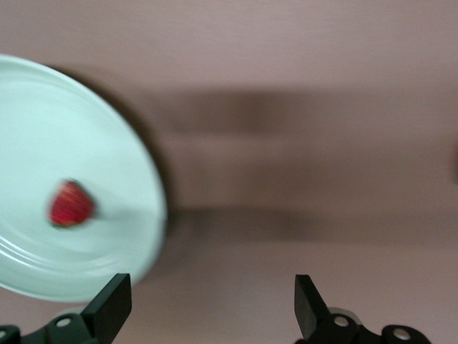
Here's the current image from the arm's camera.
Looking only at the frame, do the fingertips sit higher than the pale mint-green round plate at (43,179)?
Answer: nope
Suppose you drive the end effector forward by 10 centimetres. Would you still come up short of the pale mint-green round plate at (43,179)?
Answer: nope
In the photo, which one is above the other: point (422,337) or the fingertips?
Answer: the fingertips
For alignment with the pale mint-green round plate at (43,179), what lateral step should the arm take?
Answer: 5.6 inches to the left
